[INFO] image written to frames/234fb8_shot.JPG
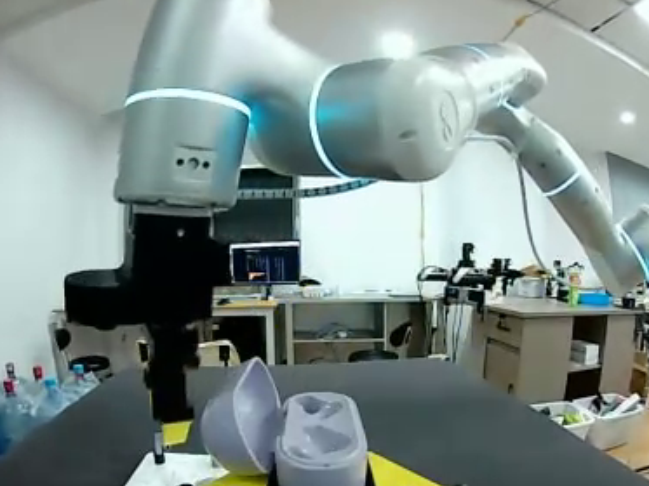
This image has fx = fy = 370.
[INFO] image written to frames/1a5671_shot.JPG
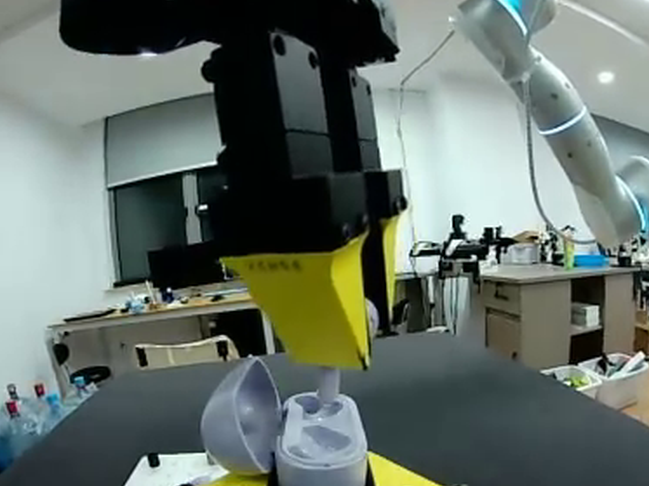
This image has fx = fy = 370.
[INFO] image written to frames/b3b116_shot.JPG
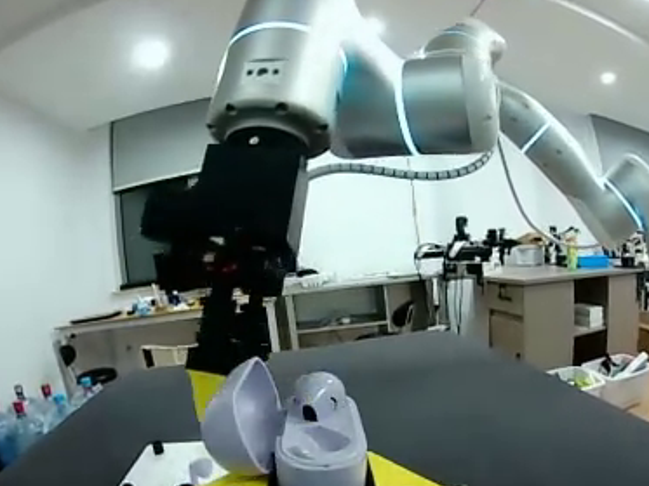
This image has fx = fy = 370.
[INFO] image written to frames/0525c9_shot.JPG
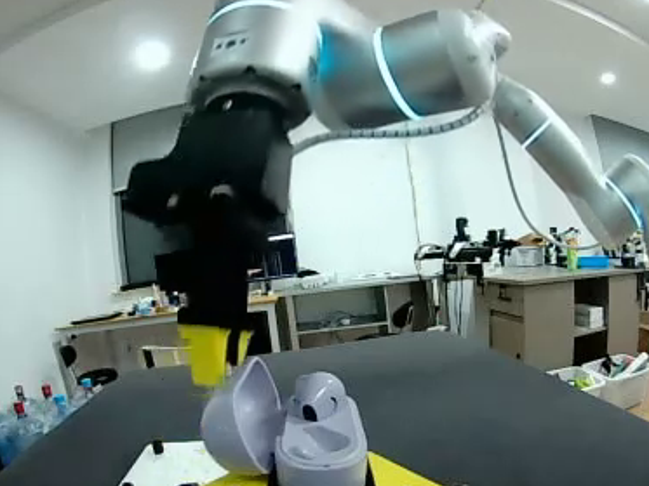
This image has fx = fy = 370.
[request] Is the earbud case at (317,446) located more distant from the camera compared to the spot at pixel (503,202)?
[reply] no
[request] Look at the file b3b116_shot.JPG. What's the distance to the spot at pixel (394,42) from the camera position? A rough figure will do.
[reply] 8 ft
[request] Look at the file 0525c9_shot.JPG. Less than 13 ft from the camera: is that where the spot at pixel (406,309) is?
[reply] yes
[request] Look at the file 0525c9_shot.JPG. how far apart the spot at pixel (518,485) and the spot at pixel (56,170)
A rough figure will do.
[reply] 11 ft
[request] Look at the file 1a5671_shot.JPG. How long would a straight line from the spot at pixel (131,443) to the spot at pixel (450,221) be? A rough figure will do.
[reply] 9 ft
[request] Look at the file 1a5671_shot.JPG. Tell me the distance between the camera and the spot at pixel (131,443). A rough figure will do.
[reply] 1 ft
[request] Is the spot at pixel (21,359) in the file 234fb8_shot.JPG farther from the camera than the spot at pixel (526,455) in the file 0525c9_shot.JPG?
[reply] yes
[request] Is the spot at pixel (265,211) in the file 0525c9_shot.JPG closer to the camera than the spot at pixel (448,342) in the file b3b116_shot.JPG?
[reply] yes
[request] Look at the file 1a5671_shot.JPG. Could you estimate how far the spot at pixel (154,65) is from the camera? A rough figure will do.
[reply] 7 ft
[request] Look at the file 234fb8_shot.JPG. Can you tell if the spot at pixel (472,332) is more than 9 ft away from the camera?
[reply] no
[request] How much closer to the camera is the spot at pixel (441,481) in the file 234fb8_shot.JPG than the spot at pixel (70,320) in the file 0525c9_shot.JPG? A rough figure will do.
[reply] 7 ft
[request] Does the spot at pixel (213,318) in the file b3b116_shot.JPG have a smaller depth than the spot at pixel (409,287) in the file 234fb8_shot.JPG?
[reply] yes
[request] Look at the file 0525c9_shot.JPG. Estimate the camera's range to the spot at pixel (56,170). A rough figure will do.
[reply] 8 ft
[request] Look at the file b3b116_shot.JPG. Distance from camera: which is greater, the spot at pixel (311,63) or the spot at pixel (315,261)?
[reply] the spot at pixel (315,261)
